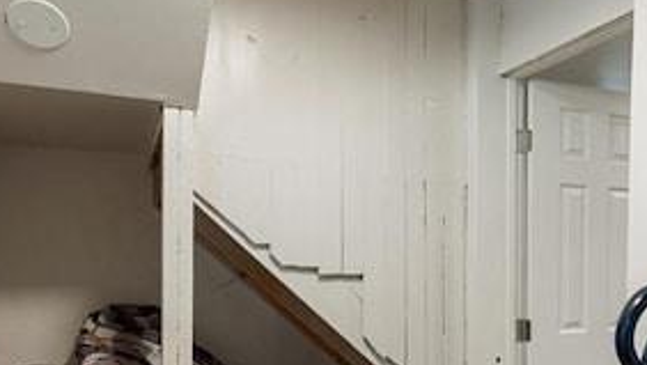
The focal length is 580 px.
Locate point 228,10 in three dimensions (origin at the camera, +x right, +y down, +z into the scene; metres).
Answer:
(-0.31, -0.59, 2.27)

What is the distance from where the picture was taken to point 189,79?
1797 millimetres

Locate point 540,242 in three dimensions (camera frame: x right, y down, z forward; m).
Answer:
(0.92, 0.25, 2.32)

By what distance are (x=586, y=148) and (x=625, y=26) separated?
2.14 feet

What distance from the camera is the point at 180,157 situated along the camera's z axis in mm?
1889

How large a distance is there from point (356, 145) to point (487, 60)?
0.67m

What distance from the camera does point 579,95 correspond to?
8.09 ft

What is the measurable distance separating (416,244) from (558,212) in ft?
2.08

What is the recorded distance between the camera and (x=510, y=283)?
2323 millimetres

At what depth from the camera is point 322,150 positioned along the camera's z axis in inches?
90.2

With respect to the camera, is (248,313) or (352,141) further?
(248,313)

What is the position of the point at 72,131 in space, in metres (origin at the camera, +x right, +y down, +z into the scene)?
(-0.88, -0.16, 2.31)

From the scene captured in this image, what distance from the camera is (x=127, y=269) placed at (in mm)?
2637

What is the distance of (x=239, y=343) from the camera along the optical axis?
9.00 ft

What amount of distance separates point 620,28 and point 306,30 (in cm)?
114

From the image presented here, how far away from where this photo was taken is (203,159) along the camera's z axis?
7.08ft

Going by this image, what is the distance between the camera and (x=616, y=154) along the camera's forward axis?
247 centimetres

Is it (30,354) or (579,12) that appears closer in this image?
(579,12)

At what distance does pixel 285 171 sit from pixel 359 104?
41 cm

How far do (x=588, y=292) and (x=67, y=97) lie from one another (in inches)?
80.9

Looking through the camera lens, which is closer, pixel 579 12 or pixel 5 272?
pixel 579 12
